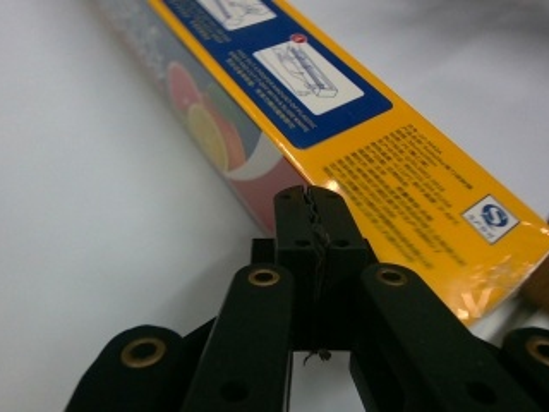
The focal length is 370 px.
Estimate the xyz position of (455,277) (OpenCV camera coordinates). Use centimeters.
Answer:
(4.6, 1.8, 9.4)

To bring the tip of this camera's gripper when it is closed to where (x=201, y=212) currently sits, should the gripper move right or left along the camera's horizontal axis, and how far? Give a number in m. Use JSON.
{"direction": "left", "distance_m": 0.040}

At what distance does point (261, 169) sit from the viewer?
129 mm

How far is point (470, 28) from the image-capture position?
268 mm

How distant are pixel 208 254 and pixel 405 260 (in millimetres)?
81

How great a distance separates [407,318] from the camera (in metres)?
0.062

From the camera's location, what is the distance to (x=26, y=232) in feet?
0.479

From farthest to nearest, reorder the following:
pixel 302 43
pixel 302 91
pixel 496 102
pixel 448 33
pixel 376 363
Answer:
pixel 448 33 → pixel 496 102 → pixel 302 43 → pixel 302 91 → pixel 376 363

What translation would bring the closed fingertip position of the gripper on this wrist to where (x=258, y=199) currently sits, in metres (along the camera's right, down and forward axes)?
(-0.015, -0.010, 0.028)

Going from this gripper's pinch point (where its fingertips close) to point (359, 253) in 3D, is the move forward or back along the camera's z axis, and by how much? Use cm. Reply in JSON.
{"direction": "back", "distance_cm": 3.4}

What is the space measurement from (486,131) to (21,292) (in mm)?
235

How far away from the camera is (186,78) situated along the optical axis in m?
0.161

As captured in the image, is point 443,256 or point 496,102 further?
point 496,102

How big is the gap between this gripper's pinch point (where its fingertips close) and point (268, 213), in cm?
2.7

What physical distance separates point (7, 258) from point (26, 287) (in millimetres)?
15

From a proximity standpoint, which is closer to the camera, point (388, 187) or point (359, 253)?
point (359, 253)

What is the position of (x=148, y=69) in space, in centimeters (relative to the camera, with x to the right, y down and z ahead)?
(-6.4, -6.9, 18.7)

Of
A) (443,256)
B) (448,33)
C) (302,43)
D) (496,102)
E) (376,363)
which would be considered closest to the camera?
(376,363)

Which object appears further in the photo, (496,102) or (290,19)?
(496,102)

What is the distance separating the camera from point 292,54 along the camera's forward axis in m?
0.156

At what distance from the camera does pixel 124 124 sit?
0.182 meters

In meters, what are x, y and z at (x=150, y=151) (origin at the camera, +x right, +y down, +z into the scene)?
(-0.059, -0.025, 0.175)

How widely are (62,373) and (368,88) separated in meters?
0.150

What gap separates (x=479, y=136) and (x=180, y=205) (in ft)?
0.540

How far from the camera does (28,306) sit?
0.131 meters

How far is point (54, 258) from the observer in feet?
0.464
